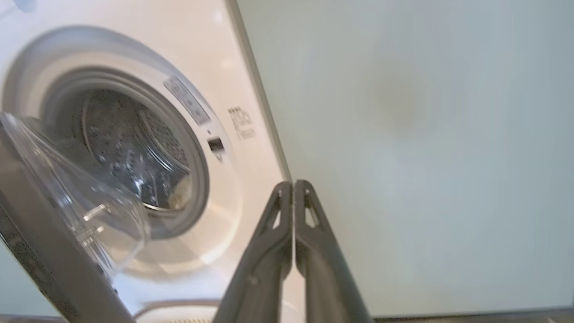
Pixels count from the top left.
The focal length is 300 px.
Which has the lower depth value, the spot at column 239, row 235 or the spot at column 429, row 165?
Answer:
the spot at column 429, row 165
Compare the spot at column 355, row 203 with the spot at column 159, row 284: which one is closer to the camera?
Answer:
the spot at column 355, row 203
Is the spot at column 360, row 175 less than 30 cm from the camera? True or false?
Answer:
false
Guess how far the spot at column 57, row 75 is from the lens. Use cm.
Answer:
roughly 45.1 cm
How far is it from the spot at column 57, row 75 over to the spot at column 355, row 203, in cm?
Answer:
roughly 50.1 cm
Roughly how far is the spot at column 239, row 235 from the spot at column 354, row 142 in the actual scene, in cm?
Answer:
roughly 25.9 cm
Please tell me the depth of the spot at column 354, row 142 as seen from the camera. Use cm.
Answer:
roughly 39.1 cm
